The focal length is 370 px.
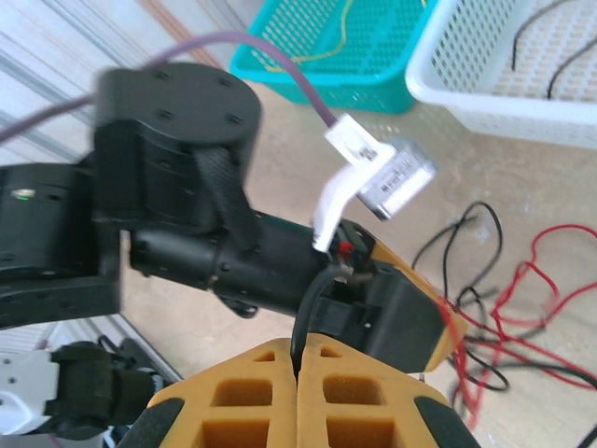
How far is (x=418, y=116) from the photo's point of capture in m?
0.440

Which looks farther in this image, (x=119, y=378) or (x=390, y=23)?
(x=390, y=23)

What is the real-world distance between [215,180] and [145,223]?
0.162 ft

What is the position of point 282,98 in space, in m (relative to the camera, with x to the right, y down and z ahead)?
(-0.022, -0.195, 0.582)

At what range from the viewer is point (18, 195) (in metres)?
0.181

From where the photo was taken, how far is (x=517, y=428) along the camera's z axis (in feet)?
0.927

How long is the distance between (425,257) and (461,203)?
6.6 centimetres

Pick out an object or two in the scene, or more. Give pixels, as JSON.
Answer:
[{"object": "black cable", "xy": [298, 328]}]

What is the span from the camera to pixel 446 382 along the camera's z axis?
0.319 meters

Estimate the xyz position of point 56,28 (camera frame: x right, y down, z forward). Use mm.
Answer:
(-361, -291, 549)

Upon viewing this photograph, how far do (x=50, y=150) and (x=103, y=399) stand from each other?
1.367 feet

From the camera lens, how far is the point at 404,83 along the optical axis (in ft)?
1.230

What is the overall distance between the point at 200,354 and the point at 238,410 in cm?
44.4

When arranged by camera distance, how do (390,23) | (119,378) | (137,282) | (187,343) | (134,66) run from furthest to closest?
(134,66)
(137,282)
(390,23)
(187,343)
(119,378)

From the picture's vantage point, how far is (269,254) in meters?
0.202

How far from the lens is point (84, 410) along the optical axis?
35.9cm

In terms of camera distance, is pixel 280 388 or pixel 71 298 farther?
pixel 71 298

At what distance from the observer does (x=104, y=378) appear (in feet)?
1.277
